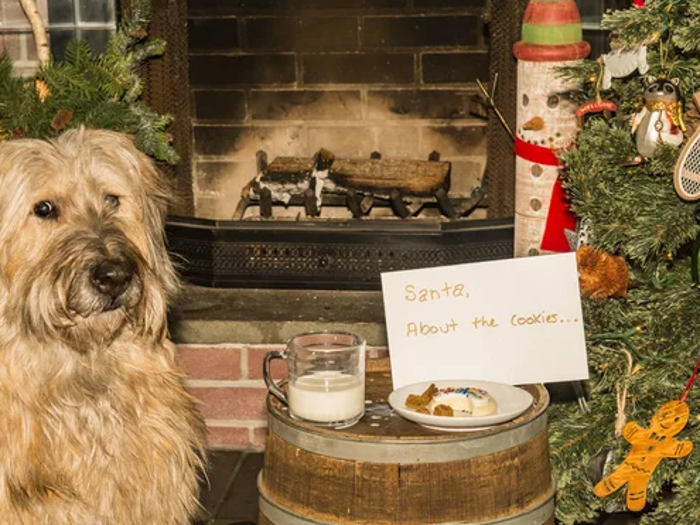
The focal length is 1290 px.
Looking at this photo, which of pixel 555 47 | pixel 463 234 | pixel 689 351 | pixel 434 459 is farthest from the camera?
pixel 463 234

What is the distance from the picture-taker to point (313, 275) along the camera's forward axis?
161 inches

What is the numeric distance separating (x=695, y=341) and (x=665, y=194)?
1.09ft

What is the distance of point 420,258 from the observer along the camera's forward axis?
397 centimetres

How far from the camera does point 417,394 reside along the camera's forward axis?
2523mm

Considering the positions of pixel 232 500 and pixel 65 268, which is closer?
pixel 65 268

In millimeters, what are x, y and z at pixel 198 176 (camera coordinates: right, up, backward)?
(-517, 295, -4411)

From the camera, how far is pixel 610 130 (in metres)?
2.83

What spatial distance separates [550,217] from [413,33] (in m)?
1.06

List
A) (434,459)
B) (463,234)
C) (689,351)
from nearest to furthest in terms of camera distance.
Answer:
1. (434,459)
2. (689,351)
3. (463,234)

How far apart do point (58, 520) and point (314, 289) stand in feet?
5.38

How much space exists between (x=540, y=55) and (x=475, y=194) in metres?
0.98

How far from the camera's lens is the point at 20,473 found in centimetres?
257

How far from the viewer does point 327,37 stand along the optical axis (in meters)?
4.21

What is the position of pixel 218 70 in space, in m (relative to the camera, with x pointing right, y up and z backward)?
(-0.44, 0.64, -4.28)

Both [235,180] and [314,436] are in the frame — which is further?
[235,180]

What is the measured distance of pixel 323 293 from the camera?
408 cm

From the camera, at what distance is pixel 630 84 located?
2912mm

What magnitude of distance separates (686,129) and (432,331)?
71cm

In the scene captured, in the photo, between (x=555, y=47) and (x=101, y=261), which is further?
(x=555, y=47)

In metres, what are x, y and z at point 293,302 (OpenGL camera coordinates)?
(-0.18, -0.12, -4.04)

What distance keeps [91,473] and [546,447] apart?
924 mm

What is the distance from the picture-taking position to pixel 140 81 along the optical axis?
3786mm
